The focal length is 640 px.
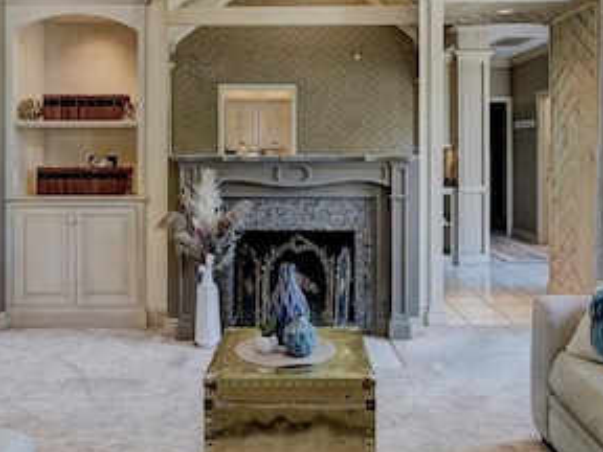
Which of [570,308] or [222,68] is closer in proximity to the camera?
[570,308]

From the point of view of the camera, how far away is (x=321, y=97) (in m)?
5.93

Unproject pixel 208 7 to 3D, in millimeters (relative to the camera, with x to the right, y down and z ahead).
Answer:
(-705, -1659, 4646)

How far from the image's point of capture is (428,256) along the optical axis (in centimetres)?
487

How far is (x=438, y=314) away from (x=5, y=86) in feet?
12.1

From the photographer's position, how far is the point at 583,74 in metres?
5.13

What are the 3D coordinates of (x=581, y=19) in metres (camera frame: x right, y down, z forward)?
(2.31, -1.71, 5.12)

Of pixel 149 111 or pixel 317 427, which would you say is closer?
pixel 317 427

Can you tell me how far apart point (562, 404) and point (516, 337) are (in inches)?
80.2

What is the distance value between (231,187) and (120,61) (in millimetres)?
1742

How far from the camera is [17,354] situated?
167 inches

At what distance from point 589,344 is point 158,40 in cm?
365

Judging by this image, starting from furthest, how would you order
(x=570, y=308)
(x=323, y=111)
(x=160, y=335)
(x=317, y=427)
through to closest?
(x=323, y=111), (x=160, y=335), (x=570, y=308), (x=317, y=427)

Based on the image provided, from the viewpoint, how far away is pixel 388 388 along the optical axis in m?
3.64

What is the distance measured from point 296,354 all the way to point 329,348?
0.17m

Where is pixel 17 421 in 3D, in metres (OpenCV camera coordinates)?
(-1.38, 0.93, 3.20)

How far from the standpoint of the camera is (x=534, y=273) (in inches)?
281

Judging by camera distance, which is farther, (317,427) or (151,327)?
(151,327)

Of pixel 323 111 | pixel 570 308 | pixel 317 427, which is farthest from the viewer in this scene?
pixel 323 111

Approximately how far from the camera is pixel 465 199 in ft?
25.8

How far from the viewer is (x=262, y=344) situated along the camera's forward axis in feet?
7.88

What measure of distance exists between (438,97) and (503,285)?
2561 millimetres

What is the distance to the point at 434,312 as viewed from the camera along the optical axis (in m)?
4.90
